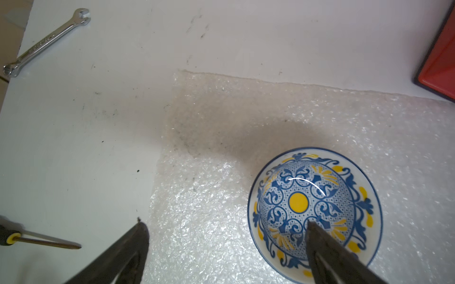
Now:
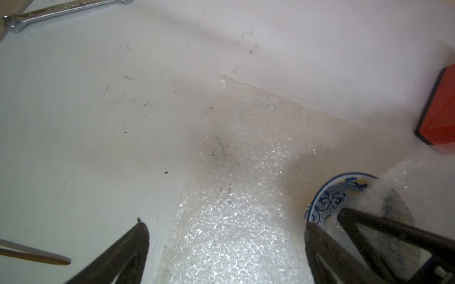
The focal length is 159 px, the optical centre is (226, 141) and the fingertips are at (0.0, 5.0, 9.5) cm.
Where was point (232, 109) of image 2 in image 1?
[188, 102]
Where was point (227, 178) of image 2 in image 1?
[189, 169]
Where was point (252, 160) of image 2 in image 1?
[212, 148]
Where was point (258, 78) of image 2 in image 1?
[212, 63]
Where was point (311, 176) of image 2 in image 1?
[273, 155]
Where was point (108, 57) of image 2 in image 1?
[80, 79]
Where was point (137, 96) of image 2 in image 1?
[106, 108]
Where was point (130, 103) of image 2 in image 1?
[102, 115]
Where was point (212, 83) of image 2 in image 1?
[168, 80]
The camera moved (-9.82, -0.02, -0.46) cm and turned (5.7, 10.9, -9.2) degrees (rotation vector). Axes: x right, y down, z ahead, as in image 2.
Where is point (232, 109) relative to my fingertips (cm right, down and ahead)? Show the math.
Match in image 1: (188, 102)
Lens distortion: small
Without the rotation = (188, 102) rotated by (-5.7, -10.9, 9.2) degrees = (161, 108)
Disparity in x = 161 - 232 = -71 px
Pixels from centre = 161 - 226 = -65 px
Depth = (focal length * move right - pixels from centre * move ahead) / disparity = (159 * (-9.82) - (-65) * (-0.46)) / (-71) = (-1561.38 - 29.9) / (-71) = -1591.28 / (-71) = 22.4 cm
Right of the camera ~ 0.9 cm
Down from the camera ~ -4.1 cm
Offset = (right, down, depth) - fingertips = (0.9, -4.1, 22.4) - (0.0, 5.0, 9.5) = (0.9, -9.1, 12.9) cm
Between the fingers? no
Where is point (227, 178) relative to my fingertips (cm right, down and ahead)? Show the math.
Match in image 1: (189, 169)
Lens distortion: small
Without the rotation = (189, 169) rotated by (-5.7, -10.9, 9.2) degrees = (148, 179)
Disparity in x = 148 - 227 = -79 px
Pixels from centre = 148 - 226 = -78 px
Depth = (focal length * move right - pixels from centre * move ahead) / disparity = (159 * (-9.82) - (-78) * (-0.46)) / (-79) = (-1561.38 - 35.88) / (-79) = -1597.26 / (-79) = 20.2 cm
Right of the camera ~ 0.1 cm
Down from the camera ~ 4.4 cm
Offset = (right, down, depth) - fingertips = (0.1, 4.4, 20.2) - (0.0, 5.0, 9.5) = (0.1, -0.6, 10.7) cm
Between the fingers? no
